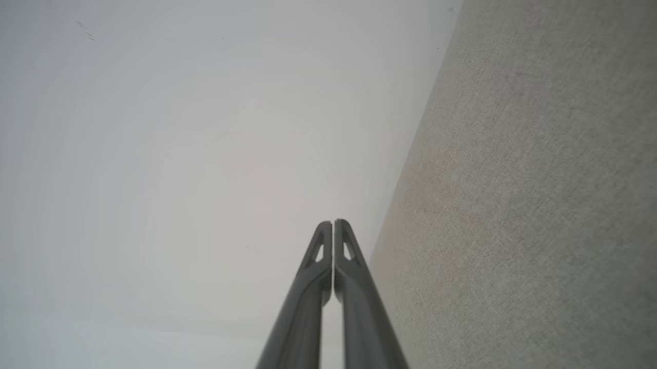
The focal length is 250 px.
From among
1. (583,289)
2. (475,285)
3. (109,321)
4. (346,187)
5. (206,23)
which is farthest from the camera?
(109,321)

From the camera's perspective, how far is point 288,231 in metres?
0.700

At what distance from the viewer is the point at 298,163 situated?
61.3cm

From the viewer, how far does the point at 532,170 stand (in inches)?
6.51

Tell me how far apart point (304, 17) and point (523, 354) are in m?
0.556

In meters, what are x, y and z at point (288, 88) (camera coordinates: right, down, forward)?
(-0.081, -0.199, 0.533)

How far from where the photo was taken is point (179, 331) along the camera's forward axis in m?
0.863

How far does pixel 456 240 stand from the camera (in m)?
0.234

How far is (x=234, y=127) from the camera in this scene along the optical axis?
1.848ft

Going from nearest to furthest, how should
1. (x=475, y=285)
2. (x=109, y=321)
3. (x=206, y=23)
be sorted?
(x=475, y=285), (x=206, y=23), (x=109, y=321)

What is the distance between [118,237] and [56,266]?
234 mm

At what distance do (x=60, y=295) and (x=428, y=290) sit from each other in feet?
3.515

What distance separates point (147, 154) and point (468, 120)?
2.098 ft

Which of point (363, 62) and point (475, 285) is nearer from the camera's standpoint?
point (475, 285)

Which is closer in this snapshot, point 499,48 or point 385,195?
point 499,48

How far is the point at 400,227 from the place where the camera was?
37.6 cm

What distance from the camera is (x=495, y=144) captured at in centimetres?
20.2

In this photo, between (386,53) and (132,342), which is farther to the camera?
(132,342)

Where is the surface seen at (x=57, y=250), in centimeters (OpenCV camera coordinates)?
(-74.4, 18.7, 67.0)

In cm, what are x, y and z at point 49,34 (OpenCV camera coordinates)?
(-53.2, -28.7, 45.3)

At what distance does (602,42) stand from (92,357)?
140.9cm

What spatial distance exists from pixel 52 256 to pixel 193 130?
1.879ft

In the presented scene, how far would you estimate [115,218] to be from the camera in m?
0.643
